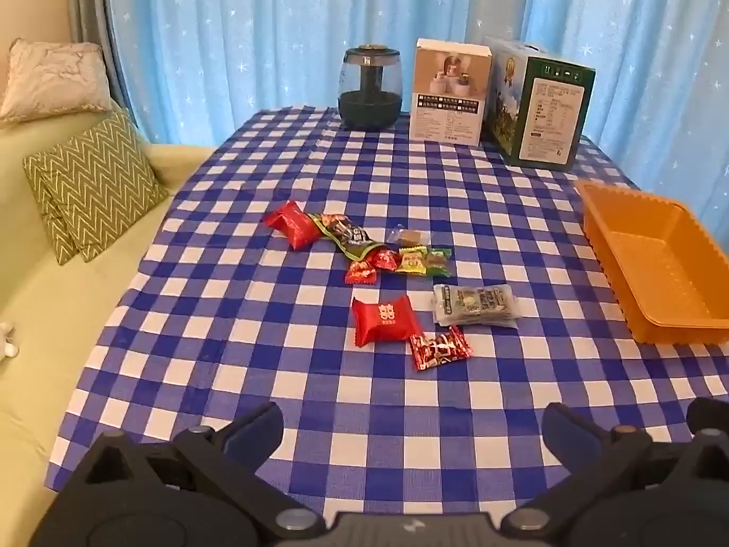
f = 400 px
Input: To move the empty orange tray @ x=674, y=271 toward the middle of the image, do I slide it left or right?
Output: left
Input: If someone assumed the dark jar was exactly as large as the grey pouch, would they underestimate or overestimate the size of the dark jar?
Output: underestimate
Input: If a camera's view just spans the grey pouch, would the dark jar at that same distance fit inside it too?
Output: no
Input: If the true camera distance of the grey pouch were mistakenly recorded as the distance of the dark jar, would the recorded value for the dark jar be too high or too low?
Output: too low
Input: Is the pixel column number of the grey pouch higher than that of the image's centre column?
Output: yes
